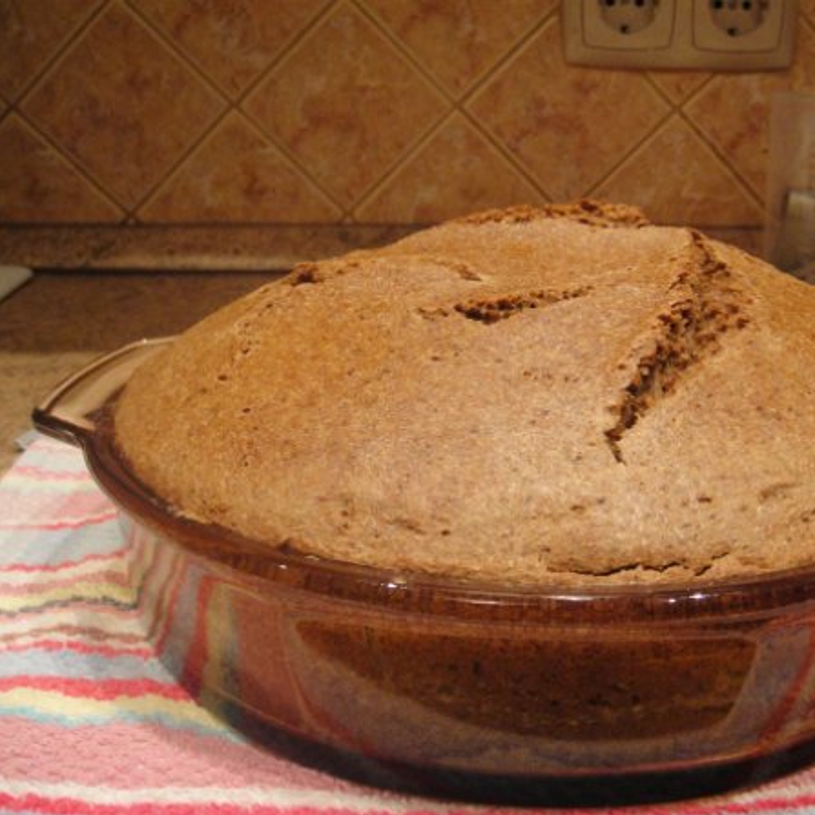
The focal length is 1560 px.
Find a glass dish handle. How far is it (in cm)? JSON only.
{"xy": [90, 391], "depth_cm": 51.6}
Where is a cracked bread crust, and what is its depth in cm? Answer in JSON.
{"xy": [553, 409], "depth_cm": 42.4}
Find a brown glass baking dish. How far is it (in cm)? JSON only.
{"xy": [546, 646], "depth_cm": 38.8}
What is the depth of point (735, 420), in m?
0.426
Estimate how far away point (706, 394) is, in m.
0.433
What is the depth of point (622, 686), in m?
0.393
